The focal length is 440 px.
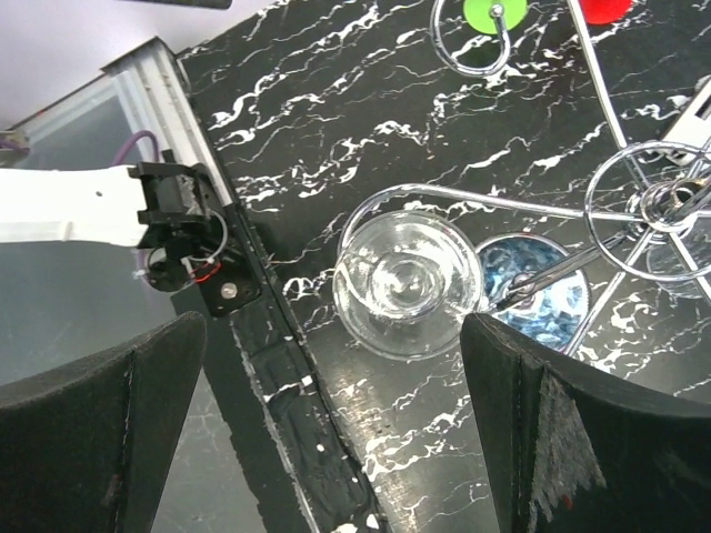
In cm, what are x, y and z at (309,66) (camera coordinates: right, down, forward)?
(-6.1, -26.8, 57.0)

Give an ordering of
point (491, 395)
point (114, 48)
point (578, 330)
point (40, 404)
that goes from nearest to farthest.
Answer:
point (40, 404), point (491, 395), point (578, 330), point (114, 48)

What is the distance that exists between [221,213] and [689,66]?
22.43 inches

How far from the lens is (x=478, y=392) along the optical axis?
0.131 meters

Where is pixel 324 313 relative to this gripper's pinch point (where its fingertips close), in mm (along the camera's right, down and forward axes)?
(-29, 34, 362)

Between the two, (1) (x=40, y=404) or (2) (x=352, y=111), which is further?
(2) (x=352, y=111)

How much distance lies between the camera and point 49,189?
35.8 cm

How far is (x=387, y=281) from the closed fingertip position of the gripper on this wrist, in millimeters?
30

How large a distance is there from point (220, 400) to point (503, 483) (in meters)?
0.463

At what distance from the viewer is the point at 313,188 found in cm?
54.0

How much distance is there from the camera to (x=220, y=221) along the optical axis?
0.529 m

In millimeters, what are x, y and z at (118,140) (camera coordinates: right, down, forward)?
(-333, -182, 606)

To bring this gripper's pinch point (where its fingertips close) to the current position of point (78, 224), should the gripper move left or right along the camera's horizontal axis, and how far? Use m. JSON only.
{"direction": "left", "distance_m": 0.231}

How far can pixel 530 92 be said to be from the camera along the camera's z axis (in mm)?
513

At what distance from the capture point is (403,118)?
535 mm

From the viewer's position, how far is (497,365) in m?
0.115

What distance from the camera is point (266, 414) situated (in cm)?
50.3

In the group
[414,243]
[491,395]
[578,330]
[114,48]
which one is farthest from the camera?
[114,48]

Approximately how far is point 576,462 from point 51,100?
0.788 metres

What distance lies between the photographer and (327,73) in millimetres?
563

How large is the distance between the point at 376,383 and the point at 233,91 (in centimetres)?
42.2

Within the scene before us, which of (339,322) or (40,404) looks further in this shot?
(339,322)

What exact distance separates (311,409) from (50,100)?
22.90 inches

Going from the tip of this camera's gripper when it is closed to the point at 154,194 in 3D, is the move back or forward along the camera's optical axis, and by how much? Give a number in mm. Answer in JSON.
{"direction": "forward", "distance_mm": 264}

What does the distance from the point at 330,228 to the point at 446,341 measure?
1.238 feet

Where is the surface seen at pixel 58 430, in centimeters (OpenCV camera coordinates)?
(-5.0, 2.7, 7.2)
